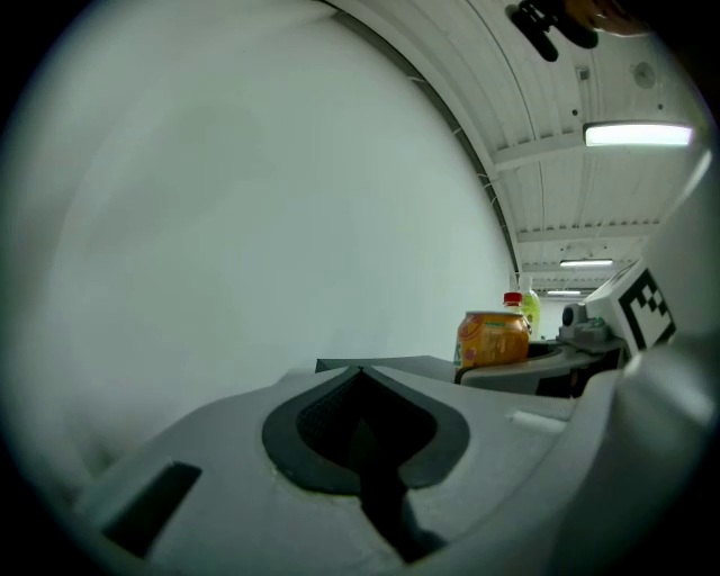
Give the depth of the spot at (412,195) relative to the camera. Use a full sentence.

The photo places the spot at (412,195) at a depth of 58.1 cm.

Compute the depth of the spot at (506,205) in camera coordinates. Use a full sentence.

The camera sees the spot at (506,205) at a depth of 165.4 cm.

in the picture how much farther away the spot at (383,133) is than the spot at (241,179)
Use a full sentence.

Along the optical axis, the spot at (383,133) is offset behind the spot at (241,179) by 24.5 cm.

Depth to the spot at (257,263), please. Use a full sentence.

The distance from the camera to the spot at (257,263) is 27.6 cm.

